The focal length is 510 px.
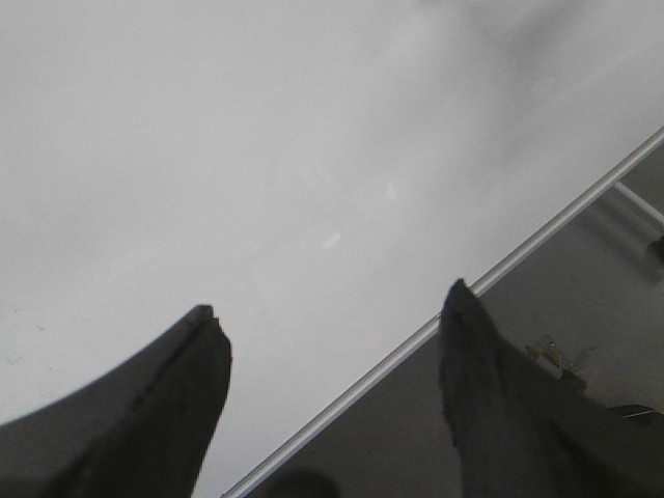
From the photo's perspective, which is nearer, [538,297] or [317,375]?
[317,375]

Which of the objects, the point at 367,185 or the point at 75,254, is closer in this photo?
the point at 75,254

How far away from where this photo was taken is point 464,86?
1.307 feet

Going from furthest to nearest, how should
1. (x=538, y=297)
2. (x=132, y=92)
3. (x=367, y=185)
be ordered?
1. (x=538, y=297)
2. (x=367, y=185)
3. (x=132, y=92)

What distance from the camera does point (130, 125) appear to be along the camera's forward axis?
0.973 ft

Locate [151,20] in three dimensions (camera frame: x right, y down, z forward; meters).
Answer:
(-0.099, -0.114, 0.283)

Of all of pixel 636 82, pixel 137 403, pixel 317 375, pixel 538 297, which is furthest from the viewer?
pixel 538 297

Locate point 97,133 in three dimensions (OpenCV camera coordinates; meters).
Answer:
(-0.133, -0.053, 0.290)

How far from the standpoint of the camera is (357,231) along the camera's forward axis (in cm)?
40.0

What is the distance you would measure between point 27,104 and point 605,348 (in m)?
1.102

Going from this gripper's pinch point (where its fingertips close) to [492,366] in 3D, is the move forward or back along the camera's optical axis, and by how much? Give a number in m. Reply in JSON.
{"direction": "back", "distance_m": 0.030}

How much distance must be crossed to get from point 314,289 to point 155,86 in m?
0.188

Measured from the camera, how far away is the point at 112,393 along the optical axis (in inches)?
2.93

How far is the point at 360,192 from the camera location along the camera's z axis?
1.273 ft

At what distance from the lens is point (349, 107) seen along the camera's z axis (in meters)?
0.359

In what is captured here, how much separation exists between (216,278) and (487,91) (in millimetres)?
255

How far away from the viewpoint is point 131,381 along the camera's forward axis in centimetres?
7.9

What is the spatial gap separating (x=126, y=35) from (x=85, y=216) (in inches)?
4.15

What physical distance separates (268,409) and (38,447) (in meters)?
0.381

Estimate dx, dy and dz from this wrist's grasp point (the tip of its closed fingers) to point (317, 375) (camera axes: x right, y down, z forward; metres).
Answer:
(-0.012, 0.091, 0.315)

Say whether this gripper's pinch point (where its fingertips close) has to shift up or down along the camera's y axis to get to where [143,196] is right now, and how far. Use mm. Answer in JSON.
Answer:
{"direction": "up", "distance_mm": 52}

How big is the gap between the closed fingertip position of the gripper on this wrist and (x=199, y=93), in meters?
0.237

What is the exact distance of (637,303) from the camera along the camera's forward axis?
42.58 inches

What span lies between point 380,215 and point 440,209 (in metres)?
0.060

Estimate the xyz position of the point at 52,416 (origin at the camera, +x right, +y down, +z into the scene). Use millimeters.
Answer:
(-37, 25, 68)

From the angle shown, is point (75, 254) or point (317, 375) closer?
point (75, 254)

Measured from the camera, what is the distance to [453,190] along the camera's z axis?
431 millimetres
